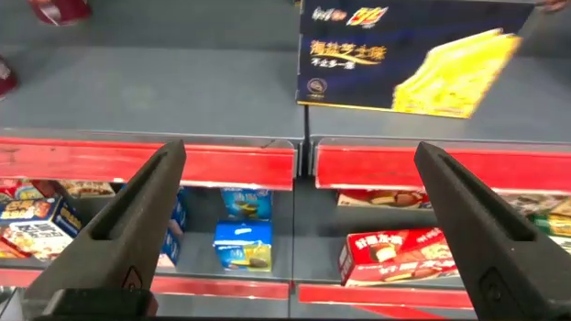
Operator: If I'm looking through this camera, how far away is the spot at pixel (42, 19)? In centimeters, please.
Robot: 38.6
Operator: If I'm looking through this camera, how far away is the dark blue box seen at (411, 54)? In centimeters, please.
Robot: 23.4
Operator: If I'm looking through this camera, how far away is the spot at pixel (261, 238)? In centimeters, please.
Robot: 50.4
Operator: If I'm looking through this camera, how far away is the spot at pixel (463, 16)? In centimeters, please.
Robot: 20.7
Operator: If I'm looking through this camera, how far away is the spot at pixel (510, 174)? In centimeters, please.
Robot: 26.3
Operator: If I'm looking through this camera, how far away is the spot at pixel (356, 46)? In centimeters, please.
Robot: 23.5
